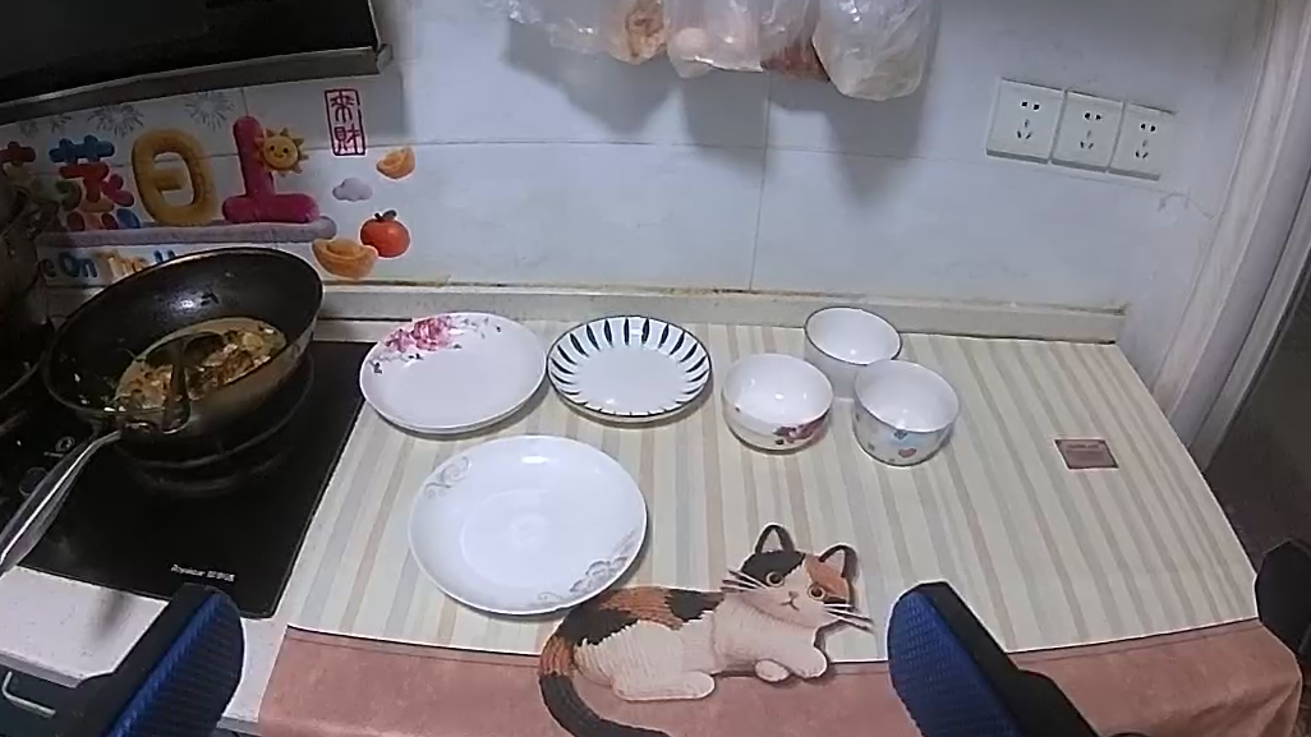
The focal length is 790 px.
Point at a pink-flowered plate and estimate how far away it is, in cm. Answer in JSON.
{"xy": [452, 372], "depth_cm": 89.6}
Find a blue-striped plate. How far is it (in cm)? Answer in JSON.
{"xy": [629, 367], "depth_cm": 89.6}
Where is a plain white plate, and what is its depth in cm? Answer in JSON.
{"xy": [525, 523], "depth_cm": 71.5}
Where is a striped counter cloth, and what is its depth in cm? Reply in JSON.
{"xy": [1006, 514], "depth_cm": 68.8}
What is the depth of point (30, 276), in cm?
80.4
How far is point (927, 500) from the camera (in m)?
0.712
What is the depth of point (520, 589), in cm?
65.2
